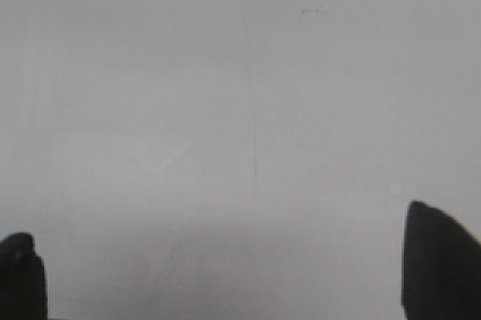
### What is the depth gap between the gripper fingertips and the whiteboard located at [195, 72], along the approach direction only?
around 7.7 inches

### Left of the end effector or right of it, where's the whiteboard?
left

